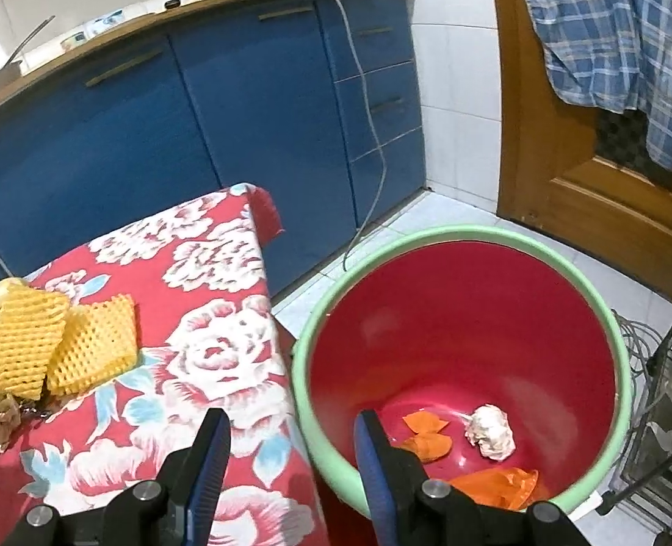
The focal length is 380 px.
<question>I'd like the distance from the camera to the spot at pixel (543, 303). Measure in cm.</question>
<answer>29.6 cm</answer>
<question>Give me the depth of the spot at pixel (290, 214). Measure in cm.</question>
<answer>95.6 cm</answer>
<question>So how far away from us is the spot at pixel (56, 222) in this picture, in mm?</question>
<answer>535 mm</answer>
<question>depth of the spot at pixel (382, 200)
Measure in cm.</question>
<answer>121.4 cm</answer>
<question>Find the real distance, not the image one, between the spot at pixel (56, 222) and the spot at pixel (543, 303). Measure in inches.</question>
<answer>28.8 in</answer>
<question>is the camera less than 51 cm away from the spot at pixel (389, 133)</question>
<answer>no</answer>
